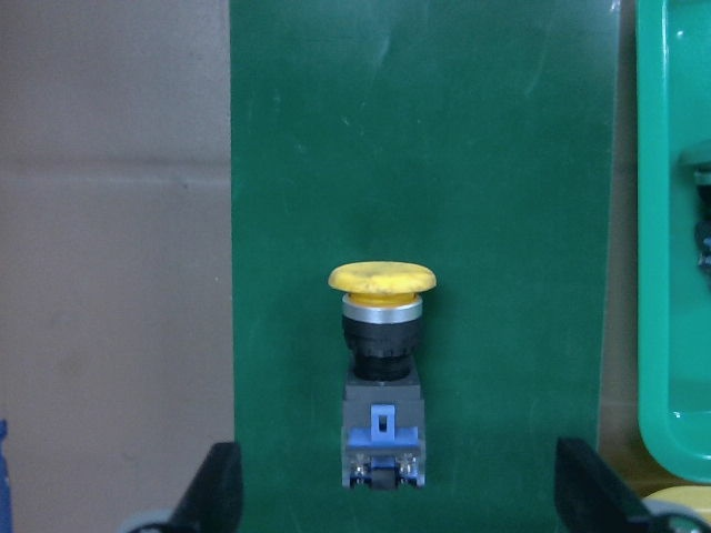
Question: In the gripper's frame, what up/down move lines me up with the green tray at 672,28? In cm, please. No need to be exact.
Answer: up 17 cm

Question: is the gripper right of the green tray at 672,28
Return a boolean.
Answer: false

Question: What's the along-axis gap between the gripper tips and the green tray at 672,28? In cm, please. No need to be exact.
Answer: 11 cm

